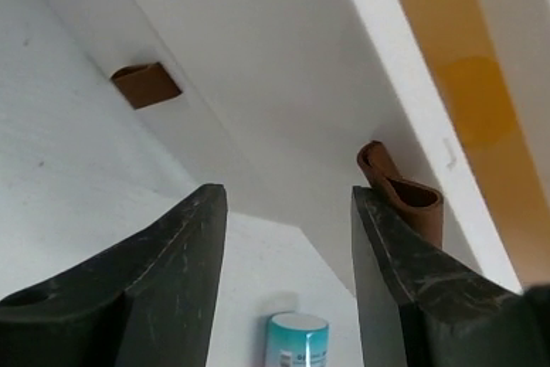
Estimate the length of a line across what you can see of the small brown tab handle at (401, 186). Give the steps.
True span: about 2.8 cm
Opposite edges: (363, 148), (442, 227)
Apparent span = sqrt((442 - 363)^2 + (227 - 148)^2) = 112 px
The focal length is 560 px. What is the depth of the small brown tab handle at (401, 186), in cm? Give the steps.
Distance from the camera = focal length * true span / apparent span = 560 * 2.8 / 112 = 14.0 cm
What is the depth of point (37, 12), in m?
0.285
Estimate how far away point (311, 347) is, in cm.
39.2
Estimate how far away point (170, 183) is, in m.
0.349
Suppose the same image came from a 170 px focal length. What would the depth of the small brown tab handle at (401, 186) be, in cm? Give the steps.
Distance from the camera = focal length * true span / apparent span = 170 * 2.8 / 112 = 4.2 cm
